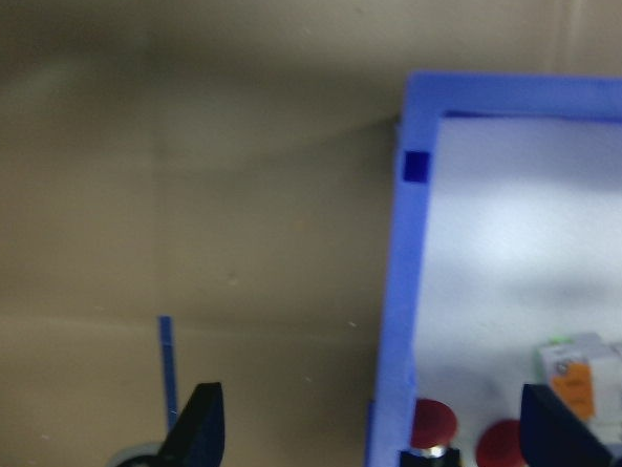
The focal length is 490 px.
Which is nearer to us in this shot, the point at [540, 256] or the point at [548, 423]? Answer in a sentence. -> Weighing the point at [540, 256] against the point at [548, 423] for camera distance, the nearer is the point at [548, 423].
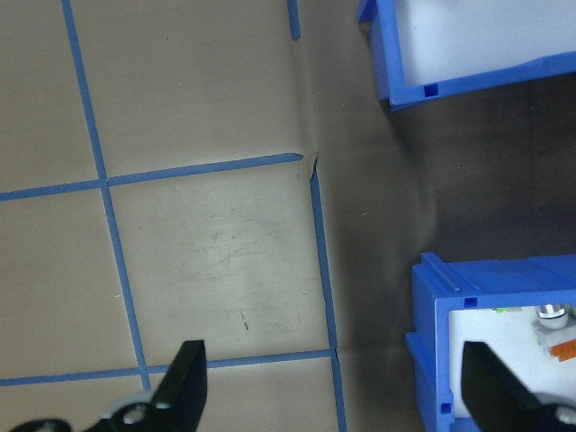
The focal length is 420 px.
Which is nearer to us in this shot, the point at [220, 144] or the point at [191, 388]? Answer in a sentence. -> Weighing the point at [220, 144] against the point at [191, 388] for camera distance, the nearer is the point at [191, 388].
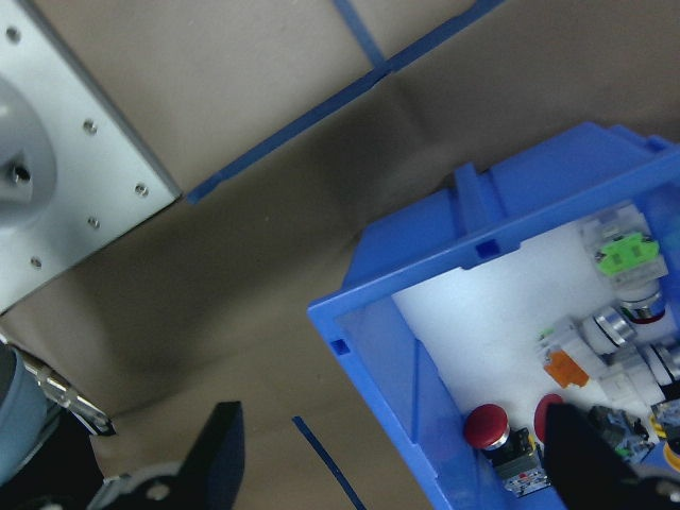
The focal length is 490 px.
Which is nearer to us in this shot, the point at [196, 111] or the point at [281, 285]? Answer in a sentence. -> Weighing the point at [196, 111] against the point at [281, 285] for camera distance, the nearer is the point at [196, 111].
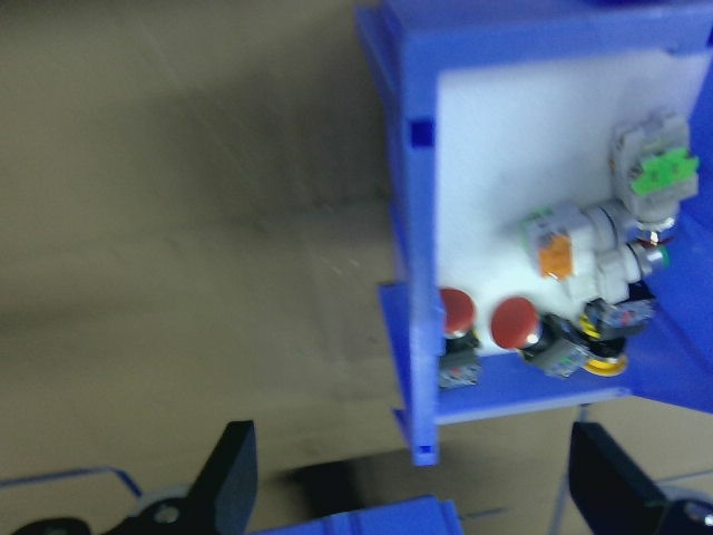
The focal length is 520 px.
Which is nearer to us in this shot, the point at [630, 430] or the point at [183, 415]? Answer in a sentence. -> Weighing the point at [630, 430] against the point at [183, 415] for camera distance, the nearer is the point at [183, 415].
